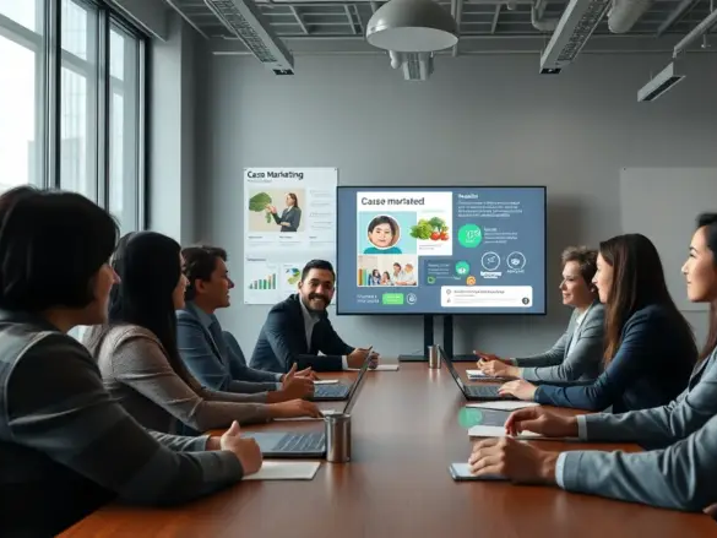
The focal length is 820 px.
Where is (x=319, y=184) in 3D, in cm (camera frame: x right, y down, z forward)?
(-31, -68, 658)

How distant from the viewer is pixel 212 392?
9.37 ft

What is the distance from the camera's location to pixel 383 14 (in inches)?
136

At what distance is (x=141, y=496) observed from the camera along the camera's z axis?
158cm

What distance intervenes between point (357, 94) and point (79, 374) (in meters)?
5.36

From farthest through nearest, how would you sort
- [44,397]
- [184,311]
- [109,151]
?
[109,151] > [184,311] > [44,397]

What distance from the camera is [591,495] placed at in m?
1.65

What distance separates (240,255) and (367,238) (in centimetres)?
108

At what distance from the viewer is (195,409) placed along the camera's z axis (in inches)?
94.3

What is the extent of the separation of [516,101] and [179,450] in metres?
5.18

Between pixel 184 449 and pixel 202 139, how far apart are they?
16.5 ft

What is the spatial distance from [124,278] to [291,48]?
4.61 metres

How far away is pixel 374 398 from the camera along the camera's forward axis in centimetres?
316

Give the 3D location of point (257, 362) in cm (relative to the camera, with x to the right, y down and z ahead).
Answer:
(-55, 51, 455)

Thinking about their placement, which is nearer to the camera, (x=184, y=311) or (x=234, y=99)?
(x=184, y=311)

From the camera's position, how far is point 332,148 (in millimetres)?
6611

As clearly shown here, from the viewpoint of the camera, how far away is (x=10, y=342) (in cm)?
153

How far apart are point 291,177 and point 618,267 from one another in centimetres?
393

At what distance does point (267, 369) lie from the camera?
4509 mm

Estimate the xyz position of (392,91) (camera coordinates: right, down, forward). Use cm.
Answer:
(28, -143, 658)

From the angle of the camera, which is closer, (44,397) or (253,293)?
(44,397)

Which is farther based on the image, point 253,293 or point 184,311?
point 253,293

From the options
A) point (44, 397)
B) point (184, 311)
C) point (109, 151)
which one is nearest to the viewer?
point (44, 397)
